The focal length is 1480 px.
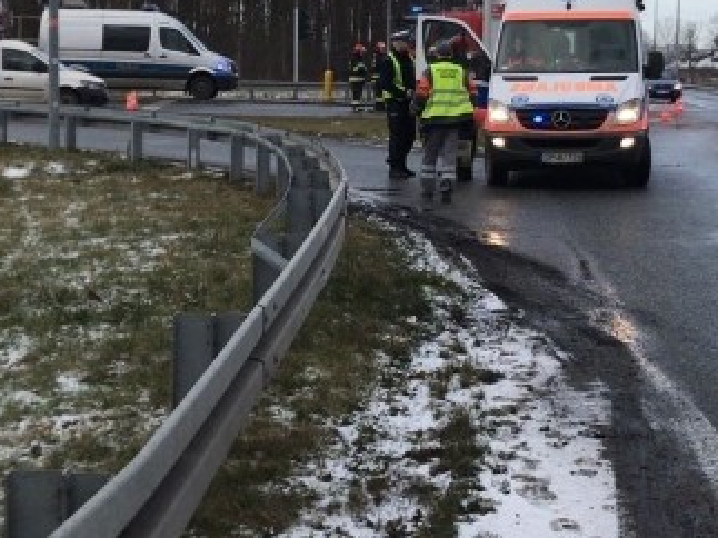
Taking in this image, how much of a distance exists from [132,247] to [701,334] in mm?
4964

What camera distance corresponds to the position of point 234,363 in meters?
4.64

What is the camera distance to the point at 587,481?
563cm

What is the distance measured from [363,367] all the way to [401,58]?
412 inches

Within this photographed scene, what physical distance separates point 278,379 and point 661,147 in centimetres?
2007

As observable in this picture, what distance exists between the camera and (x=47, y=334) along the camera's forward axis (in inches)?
356

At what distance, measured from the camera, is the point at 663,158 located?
2302 cm

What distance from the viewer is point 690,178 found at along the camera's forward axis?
62.8ft

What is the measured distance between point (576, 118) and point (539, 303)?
26.1 feet

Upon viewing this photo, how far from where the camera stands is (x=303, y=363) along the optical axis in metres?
7.40

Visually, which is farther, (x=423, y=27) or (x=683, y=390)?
(x=423, y=27)

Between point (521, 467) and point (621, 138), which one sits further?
point (621, 138)

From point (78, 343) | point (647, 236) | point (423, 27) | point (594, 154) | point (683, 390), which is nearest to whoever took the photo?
point (683, 390)

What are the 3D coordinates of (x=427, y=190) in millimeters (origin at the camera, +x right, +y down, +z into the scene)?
(770, -882, 16434)

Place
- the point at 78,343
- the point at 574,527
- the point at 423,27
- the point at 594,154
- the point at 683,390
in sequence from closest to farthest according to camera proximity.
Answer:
the point at 574,527 < the point at 683,390 < the point at 78,343 < the point at 594,154 < the point at 423,27

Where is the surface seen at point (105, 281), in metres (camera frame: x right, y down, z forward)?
(-1.77, 0.08, 10.40)

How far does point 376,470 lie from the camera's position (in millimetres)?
5745

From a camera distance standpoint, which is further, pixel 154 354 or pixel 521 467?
pixel 154 354

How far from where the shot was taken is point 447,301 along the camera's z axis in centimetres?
956

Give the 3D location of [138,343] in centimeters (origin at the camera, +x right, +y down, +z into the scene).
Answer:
(-124, 42, 838)

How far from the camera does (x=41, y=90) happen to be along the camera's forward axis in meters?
35.7

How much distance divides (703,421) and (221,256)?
17.1 feet

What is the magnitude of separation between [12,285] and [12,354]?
7.08 feet
